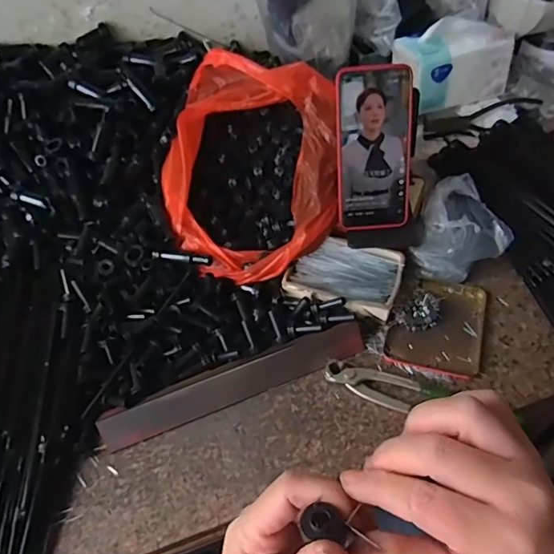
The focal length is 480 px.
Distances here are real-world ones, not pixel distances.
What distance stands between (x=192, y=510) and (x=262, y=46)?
68.7cm

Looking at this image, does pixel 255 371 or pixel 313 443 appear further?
pixel 255 371

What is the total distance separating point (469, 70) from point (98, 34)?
522mm

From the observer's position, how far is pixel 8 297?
539mm

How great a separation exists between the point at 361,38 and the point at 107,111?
38.2 cm

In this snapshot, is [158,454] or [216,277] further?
[216,277]

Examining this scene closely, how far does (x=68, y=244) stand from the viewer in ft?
1.936

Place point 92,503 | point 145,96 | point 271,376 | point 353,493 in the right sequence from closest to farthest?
point 353,493 → point 92,503 → point 271,376 → point 145,96

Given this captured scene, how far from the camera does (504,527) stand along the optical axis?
0.177 metres

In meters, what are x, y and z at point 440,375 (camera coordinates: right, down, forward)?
(0.175, 0.106, 0.498)

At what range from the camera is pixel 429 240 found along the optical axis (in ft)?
1.836

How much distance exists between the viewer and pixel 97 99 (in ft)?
2.136

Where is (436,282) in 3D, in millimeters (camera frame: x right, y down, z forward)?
(193, 9, 573)

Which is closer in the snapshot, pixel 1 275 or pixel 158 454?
pixel 158 454

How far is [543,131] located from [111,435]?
70.6 centimetres

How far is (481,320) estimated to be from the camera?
53.3 centimetres

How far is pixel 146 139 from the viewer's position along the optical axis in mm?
643

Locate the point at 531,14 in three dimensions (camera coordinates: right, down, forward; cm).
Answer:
(34.8, -35.2, 68.0)

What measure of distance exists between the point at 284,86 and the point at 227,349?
301 mm

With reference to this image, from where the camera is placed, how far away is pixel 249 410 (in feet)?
1.631

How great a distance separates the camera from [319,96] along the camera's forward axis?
574 mm

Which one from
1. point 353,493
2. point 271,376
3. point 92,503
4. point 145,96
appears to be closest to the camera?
point 353,493

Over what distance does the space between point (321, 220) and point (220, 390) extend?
217 mm
